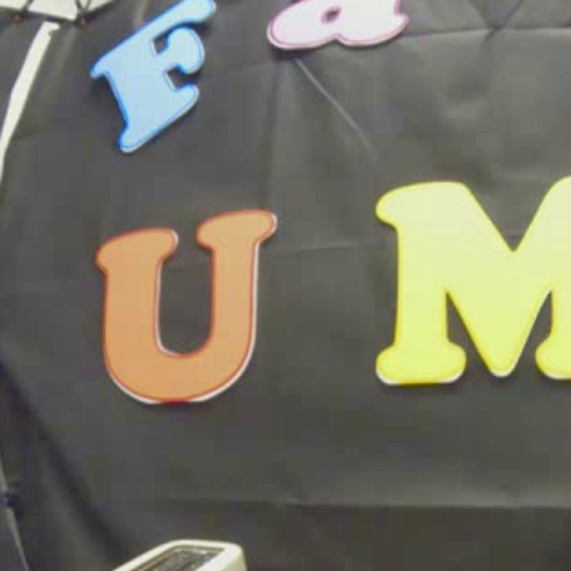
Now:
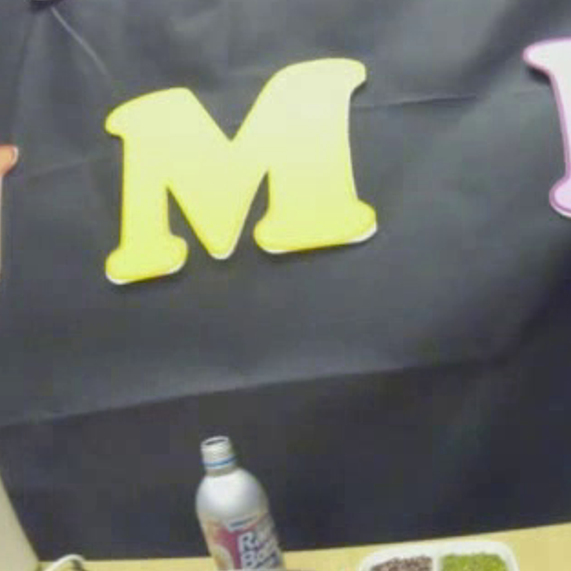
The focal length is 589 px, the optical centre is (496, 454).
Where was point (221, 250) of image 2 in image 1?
[501, 367]
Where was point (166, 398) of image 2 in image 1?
[428, 505]
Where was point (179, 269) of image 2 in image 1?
[456, 379]
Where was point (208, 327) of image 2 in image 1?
[477, 440]
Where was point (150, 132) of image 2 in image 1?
[425, 227]
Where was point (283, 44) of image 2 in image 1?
[560, 151]
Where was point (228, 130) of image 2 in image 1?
[510, 239]
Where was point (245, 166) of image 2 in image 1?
[528, 282]
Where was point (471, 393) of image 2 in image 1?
out of view
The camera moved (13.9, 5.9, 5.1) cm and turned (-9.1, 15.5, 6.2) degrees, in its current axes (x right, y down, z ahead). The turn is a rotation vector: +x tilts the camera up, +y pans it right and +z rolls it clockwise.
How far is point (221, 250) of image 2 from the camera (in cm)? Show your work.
In image 1: (501, 367)
Lens distortion: too large to triangulate
Depth ≈ 65.4 cm
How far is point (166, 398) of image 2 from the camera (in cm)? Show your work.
In image 1: (428, 505)
Lens distortion: too large to triangulate
Depth ≈ 69.8 cm
